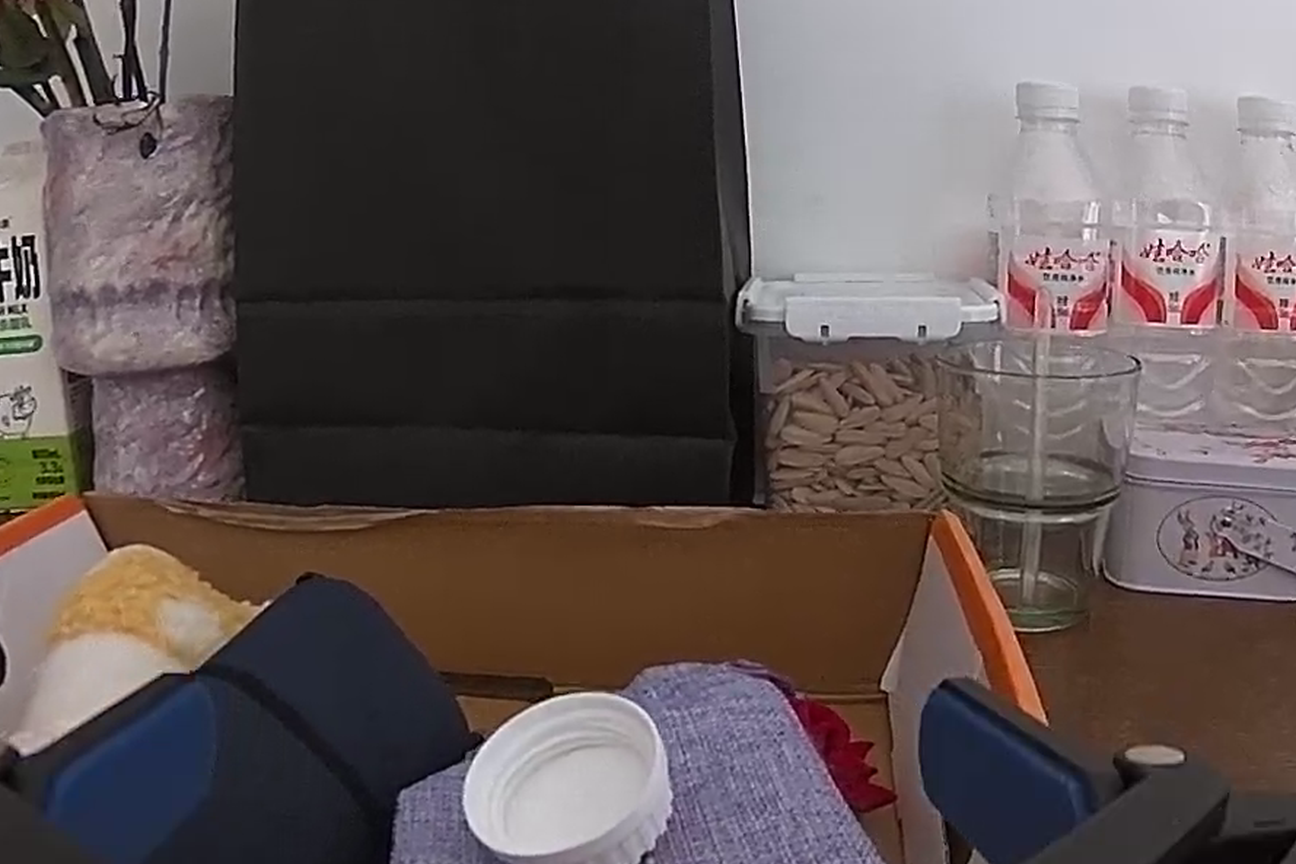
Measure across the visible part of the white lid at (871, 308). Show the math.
Actual span ~ 11.7 cm
Edges: (738, 308), (997, 308)
Span in the image = 997 - 738 = 259 px
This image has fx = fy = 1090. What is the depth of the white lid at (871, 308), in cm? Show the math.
Distance from the camera = focal length * actual span / span in the image = 1090 * 11.7 / 259 = 49.2 cm
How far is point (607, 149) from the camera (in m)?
0.472
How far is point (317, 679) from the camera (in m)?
0.257
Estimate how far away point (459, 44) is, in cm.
48.6
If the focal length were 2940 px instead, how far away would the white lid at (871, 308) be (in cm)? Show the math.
Distance from the camera = focal length * actual span / span in the image = 2940 * 11.7 / 259 = 132.8 cm
